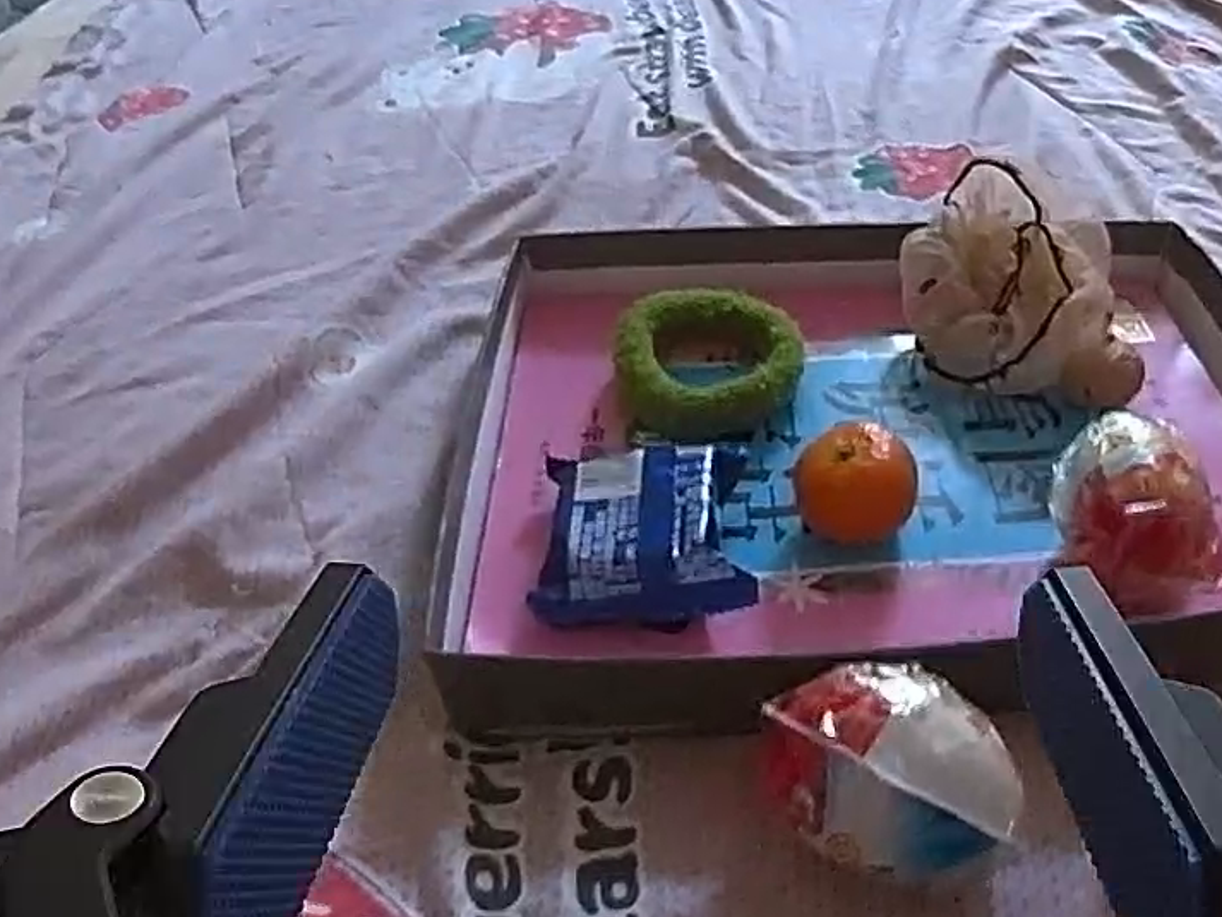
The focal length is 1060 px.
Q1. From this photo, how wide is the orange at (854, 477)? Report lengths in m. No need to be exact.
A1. Around 0.04 m, I'd say.

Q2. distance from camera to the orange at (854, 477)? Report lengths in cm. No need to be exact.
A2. About 33 cm from the camera.

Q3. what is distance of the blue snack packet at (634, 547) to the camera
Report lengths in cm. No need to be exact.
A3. It's 31 cm away.

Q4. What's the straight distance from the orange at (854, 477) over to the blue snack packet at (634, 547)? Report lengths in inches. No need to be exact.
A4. Roughly 3 in in a straight line.

